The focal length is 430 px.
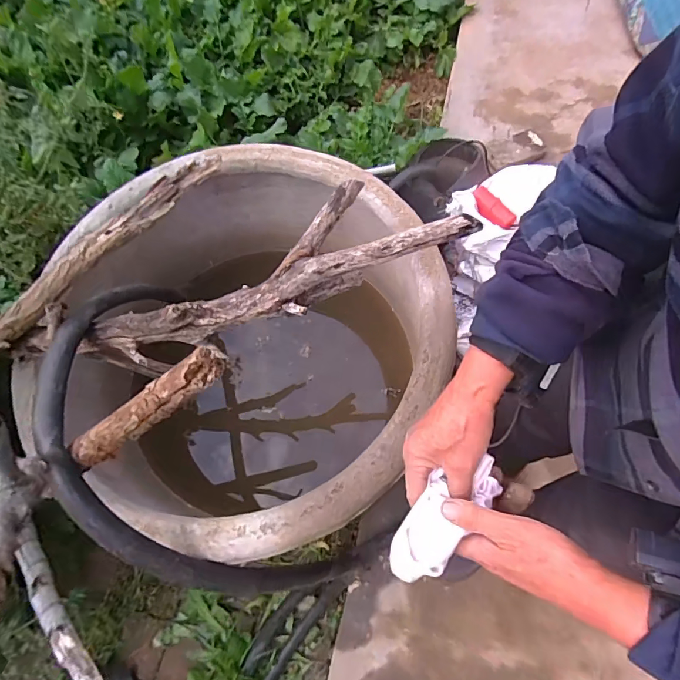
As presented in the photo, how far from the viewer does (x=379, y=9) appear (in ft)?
5.859

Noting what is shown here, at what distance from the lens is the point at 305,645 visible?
47.58 inches

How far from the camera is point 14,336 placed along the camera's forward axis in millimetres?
695

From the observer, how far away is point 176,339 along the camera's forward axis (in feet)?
2.165

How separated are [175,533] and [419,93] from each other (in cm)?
196.2

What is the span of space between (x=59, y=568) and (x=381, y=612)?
0.880 meters

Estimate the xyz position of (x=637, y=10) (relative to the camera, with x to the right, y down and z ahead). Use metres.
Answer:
(1.222, -1.354, 1.767)

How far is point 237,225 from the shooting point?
1.155m

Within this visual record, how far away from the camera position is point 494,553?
0.381 metres

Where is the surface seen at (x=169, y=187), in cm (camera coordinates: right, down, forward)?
(-23.7, -21.2, 59.8)

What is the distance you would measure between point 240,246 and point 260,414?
678 mm

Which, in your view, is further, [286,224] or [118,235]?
[286,224]

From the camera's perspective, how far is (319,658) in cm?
119.6

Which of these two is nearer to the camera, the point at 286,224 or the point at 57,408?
the point at 57,408

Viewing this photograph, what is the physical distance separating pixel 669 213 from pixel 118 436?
583mm

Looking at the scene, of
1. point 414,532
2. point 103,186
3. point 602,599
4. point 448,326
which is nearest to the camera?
point 602,599

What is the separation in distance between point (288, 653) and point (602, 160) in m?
1.363

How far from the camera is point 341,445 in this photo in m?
1.635

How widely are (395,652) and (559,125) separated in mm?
1882

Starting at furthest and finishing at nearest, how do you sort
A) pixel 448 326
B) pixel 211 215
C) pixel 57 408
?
pixel 211 215, pixel 448 326, pixel 57 408

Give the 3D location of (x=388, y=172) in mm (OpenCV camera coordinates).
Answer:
(152, -524, 1349)

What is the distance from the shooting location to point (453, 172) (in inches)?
58.03
